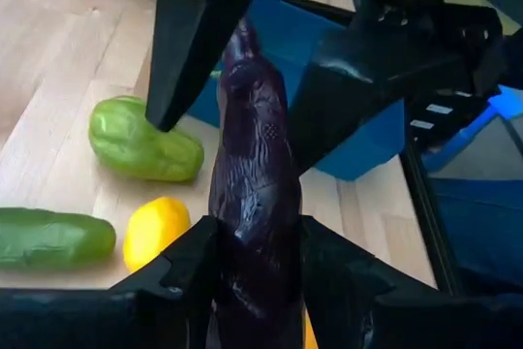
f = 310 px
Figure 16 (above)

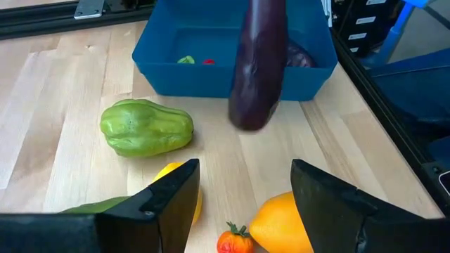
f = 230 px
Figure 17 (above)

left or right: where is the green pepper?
left
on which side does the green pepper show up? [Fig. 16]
left
